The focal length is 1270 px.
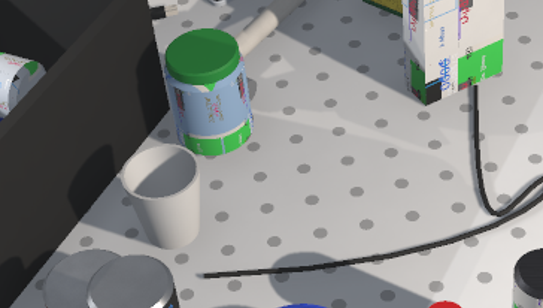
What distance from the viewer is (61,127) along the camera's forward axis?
1195 millimetres

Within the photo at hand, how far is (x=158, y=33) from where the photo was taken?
1.474 metres

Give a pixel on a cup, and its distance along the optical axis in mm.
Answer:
[161, 180], 1239 mm

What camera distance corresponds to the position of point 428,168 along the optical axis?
1273 mm

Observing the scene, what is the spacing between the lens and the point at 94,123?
124.5 centimetres

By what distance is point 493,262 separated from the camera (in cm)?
117.8

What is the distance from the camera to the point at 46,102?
3.810 feet

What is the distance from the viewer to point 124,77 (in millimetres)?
1273

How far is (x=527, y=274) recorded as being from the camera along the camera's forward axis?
3.253ft
